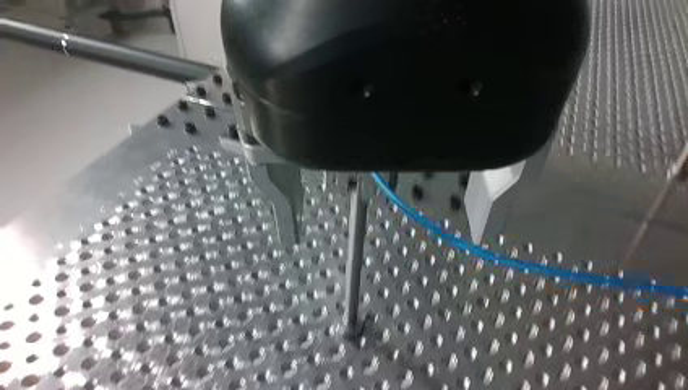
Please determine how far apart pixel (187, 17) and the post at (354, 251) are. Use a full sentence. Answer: Between pixel (187, 17) and the post at (354, 251), the distance is 1.870 m.
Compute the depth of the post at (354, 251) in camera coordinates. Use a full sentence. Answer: The camera sees the post at (354, 251) at a depth of 0.252 m.
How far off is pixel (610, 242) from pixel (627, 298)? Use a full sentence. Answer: In the real scene, pixel (627, 298) and pixel (610, 242) are separated by 0.050 m, point to point.
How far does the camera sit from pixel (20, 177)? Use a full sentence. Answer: The camera sees pixel (20, 177) at a depth of 1.542 m.
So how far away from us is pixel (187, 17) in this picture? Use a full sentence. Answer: Pixel (187, 17) appears at a camera distance of 1.855 m.
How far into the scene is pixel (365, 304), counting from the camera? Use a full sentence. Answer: Along the camera's viewing axis, pixel (365, 304) is 0.307 m out.
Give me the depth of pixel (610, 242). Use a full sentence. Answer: The camera sees pixel (610, 242) at a depth of 0.355 m.
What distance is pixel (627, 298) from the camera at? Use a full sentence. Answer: Pixel (627, 298) lies at roughly 0.318 m from the camera.
